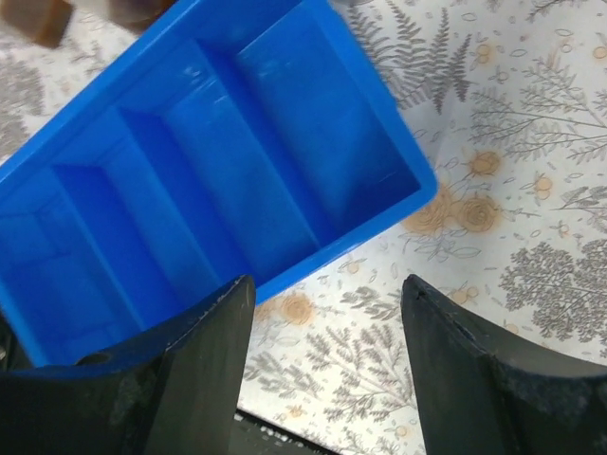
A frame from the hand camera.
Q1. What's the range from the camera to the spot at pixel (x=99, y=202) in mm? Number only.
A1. 380

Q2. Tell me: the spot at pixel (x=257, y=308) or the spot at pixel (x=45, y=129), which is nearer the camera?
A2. spot at pixel (x=45, y=129)

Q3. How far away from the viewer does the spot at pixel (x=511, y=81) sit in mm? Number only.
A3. 295

